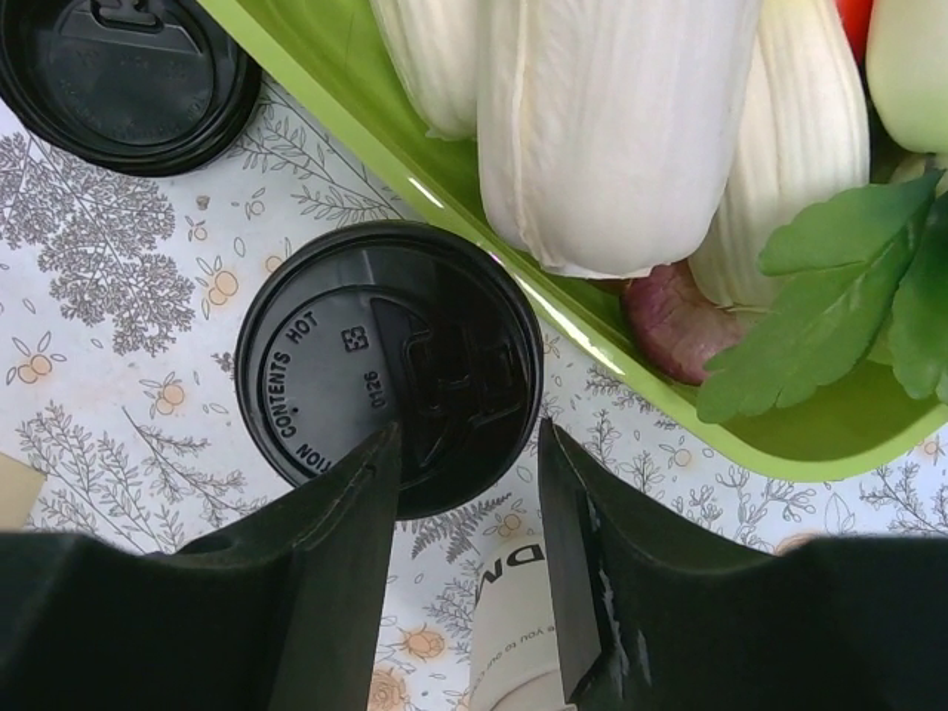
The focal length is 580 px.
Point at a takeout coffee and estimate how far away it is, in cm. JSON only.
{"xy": [378, 363], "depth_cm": 15.9}
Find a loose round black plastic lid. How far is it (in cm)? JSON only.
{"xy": [126, 67], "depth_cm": 22.1}
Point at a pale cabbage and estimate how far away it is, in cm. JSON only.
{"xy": [622, 120], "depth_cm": 12.6}
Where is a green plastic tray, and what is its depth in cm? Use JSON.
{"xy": [808, 427], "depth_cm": 23.2}
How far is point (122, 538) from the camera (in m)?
0.290
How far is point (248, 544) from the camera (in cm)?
7.3
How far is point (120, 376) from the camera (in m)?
0.273
